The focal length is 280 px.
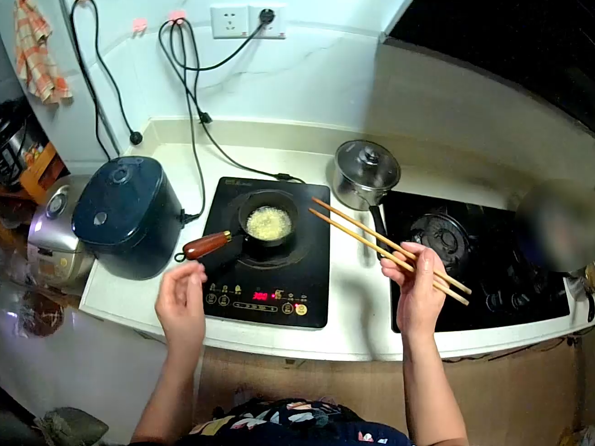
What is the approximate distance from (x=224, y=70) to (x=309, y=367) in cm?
118.6

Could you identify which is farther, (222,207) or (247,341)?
(222,207)

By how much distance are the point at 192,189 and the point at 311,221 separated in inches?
13.01

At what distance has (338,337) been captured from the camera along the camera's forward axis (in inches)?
20.83

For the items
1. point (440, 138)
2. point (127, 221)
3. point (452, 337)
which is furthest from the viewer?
point (440, 138)

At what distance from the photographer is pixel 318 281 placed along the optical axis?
54.4cm

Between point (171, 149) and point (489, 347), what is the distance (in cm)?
100.9

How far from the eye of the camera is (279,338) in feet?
1.708

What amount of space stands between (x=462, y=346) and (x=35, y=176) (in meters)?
1.185

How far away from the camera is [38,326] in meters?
0.859

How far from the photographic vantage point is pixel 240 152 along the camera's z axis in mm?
771

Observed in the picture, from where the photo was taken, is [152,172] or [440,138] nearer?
[152,172]

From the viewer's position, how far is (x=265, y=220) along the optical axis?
598mm

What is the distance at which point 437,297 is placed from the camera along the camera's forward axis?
1.079ft

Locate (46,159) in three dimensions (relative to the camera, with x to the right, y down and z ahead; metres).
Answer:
(-0.732, -0.186, 0.559)

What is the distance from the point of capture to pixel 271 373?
1119 millimetres

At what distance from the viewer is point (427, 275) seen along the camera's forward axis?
1.096ft

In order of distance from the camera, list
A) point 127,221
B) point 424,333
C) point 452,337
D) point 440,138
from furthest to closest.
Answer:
1. point 440,138
2. point 452,337
3. point 127,221
4. point 424,333

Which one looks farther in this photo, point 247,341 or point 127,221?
point 247,341

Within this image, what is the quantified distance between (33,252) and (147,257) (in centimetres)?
37.0

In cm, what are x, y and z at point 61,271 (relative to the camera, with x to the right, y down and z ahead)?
(-56.2, 11.9, 48.6)

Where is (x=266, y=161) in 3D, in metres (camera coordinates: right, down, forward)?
(-0.085, -0.171, 0.758)

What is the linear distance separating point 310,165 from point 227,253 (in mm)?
352
